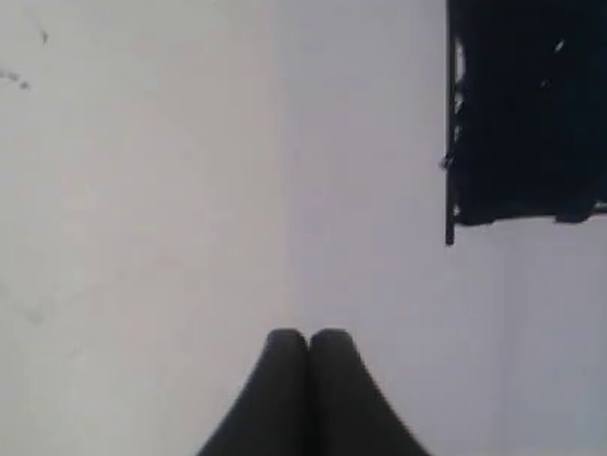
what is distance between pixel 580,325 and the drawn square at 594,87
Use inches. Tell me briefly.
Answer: Roughly 3.2 in.
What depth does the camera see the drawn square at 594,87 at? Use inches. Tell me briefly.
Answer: Maybe 8.4 in.
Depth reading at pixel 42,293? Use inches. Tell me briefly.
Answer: Roughly 9.2 in from the viewpoint.
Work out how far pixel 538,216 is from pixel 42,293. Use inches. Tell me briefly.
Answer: Straight line: 6.2 in.
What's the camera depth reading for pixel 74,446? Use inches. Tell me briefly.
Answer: Its depth is about 10.2 in.
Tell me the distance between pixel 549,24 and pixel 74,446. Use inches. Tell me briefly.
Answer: About 8.1 in, straight-line.
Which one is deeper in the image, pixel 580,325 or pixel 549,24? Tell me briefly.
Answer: Farther: pixel 580,325
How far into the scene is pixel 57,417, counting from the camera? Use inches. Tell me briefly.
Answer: I'd say 10.0 in.
